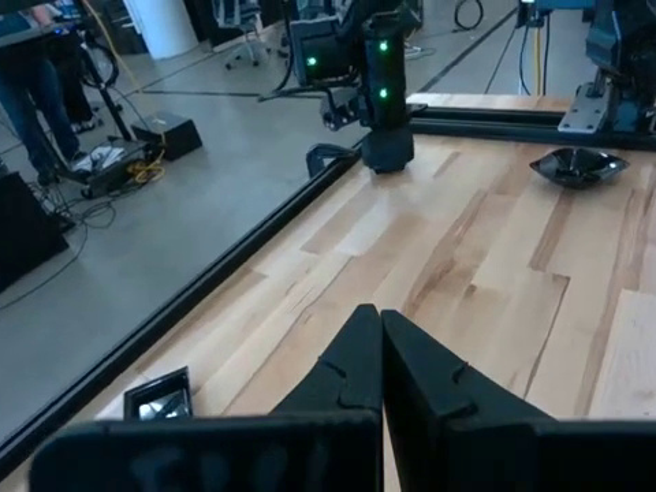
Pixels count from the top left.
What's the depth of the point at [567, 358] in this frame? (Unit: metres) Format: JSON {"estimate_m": 0.358}
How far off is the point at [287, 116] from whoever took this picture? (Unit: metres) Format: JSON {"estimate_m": 3.534}
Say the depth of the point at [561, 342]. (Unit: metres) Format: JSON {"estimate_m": 0.371}
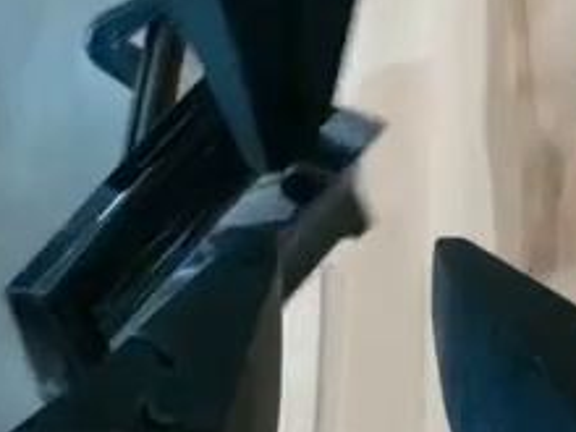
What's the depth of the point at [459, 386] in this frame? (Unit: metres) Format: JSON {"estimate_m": 0.097}
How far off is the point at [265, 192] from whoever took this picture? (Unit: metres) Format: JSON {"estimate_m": 0.143}
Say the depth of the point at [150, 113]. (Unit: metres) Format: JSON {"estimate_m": 0.527}
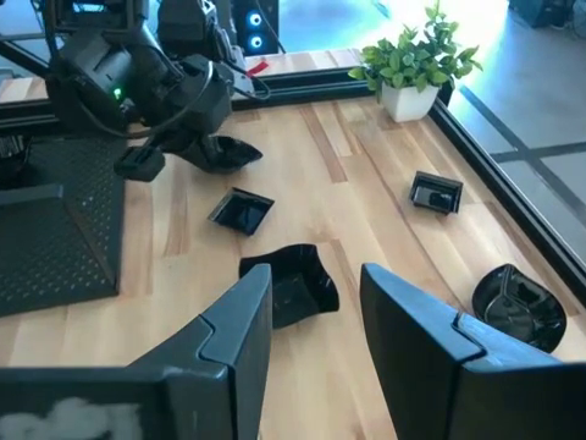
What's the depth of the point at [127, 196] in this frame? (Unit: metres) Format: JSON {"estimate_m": 0.524}
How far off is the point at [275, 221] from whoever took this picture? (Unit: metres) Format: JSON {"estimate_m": 0.497}
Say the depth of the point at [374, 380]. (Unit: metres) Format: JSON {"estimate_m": 0.369}
